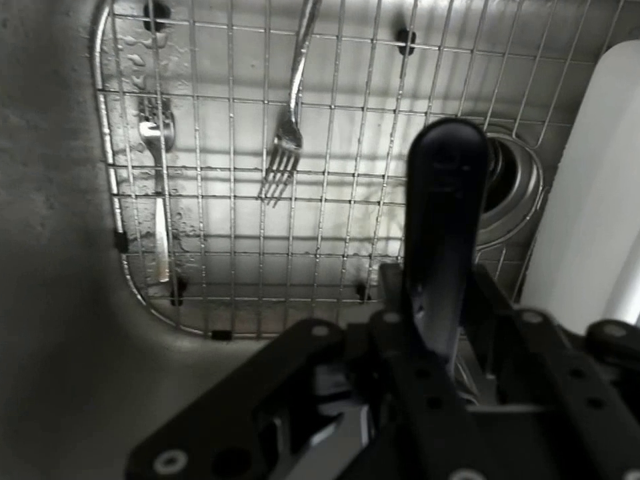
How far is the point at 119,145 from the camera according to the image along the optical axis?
1.346 ft

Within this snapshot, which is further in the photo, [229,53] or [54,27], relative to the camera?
[229,53]

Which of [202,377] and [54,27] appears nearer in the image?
[54,27]

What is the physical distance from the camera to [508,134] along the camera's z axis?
431 mm

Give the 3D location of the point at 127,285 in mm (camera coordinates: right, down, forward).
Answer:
(-184, 43, 477)

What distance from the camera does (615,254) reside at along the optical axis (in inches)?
12.37

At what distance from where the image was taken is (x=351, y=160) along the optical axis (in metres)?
0.438

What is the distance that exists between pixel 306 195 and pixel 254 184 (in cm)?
4.8

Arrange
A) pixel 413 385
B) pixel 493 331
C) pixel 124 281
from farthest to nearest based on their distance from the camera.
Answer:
pixel 124 281, pixel 493 331, pixel 413 385

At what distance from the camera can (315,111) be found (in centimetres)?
41.0

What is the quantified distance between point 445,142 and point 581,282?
300mm

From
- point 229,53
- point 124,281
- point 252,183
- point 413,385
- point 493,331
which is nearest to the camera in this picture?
point 413,385

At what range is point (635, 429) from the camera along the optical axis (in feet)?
0.253

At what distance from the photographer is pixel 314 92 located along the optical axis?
401 mm

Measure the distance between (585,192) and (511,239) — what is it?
12.9 cm

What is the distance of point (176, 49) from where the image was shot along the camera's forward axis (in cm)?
37.6

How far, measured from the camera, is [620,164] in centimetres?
32.4

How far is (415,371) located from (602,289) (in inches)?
11.34

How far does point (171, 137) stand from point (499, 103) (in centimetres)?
28.2

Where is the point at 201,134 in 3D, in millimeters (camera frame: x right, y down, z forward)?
(-99, -89, 417)

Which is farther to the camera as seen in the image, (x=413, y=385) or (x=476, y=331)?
(x=476, y=331)

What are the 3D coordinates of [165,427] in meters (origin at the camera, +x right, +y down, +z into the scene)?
(-0.028, 0.034, 0.090)

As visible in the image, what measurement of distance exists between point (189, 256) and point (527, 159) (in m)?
0.338
